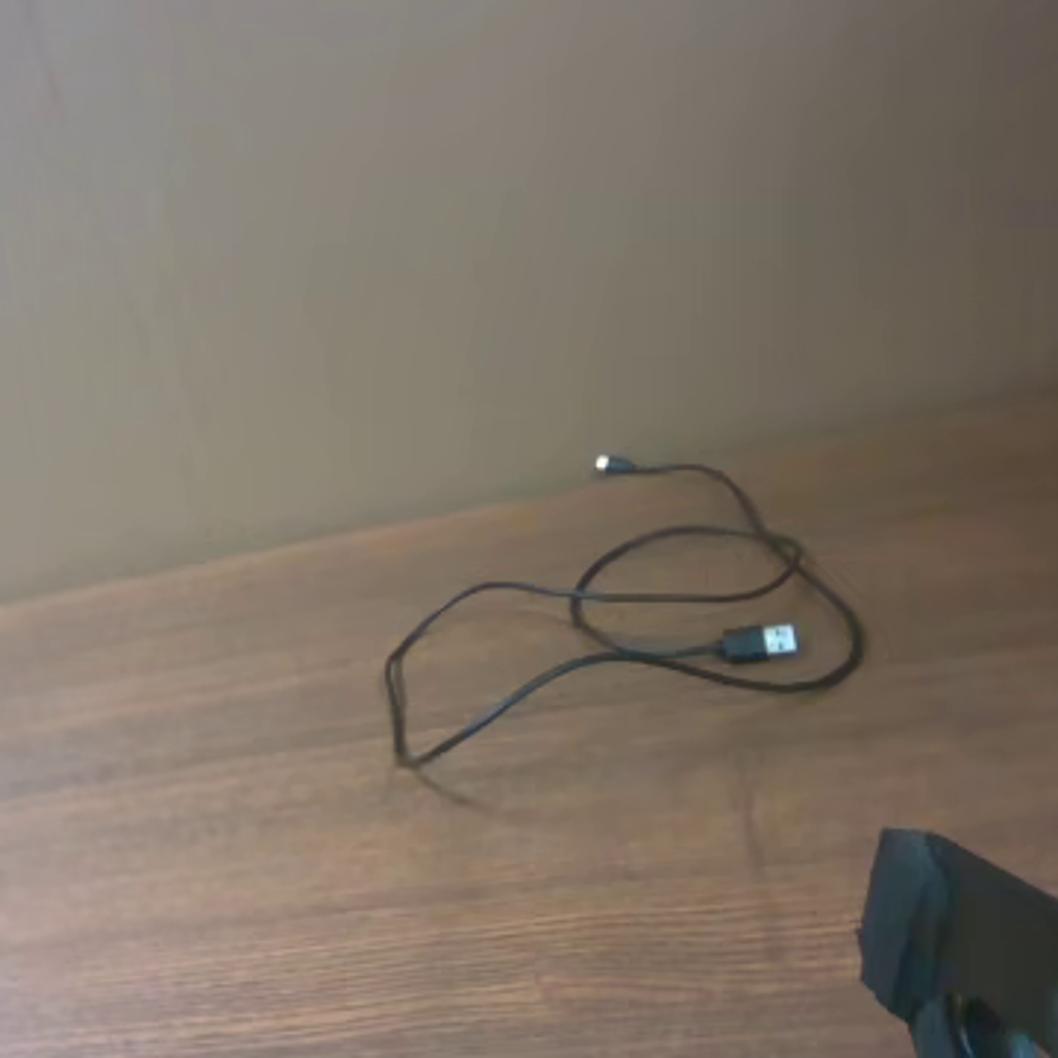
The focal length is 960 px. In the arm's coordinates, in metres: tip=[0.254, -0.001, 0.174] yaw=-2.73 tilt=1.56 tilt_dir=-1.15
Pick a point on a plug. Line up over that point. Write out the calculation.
Plug: pixel (750, 645)
Spot straight below the gripper: below the picture
Error right in the picture ≈ 0.097 m
Error up in the picture ≈ 0.288 m
Picture right, in the arm's axes = (cos(yaw), sin(yaw)) = (cos(-2.73), sin(-2.73)) = (-0.916, -0.400)
Picture up, in the arm's axes = (-sin(yaw), cos(yaw)) = (0.400, -0.916)
Move = error right × picture right + error up × picture up = 0.097 × (-0.916, -0.400) + 0.288 × (0.400, -0.916) = (0.026, -0.303) m
Goal = tip + move = (0.254, -0.001) + (0.026, -0.303) = (0.280, -0.304) m
Distance to move = √(0.026² + (-0.303)²) = 0.304 m
Lined up before moving (within 0.02 m)? 0.304 ≥ 0.02, so no
